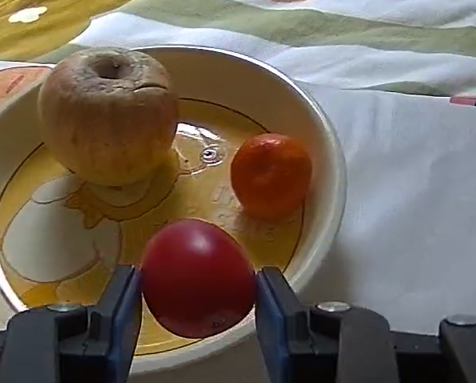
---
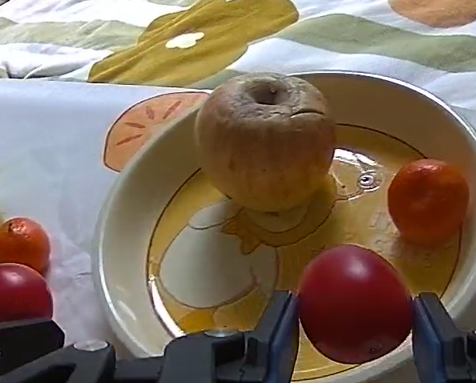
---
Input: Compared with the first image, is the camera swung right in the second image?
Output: no
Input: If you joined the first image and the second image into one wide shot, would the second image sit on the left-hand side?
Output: yes
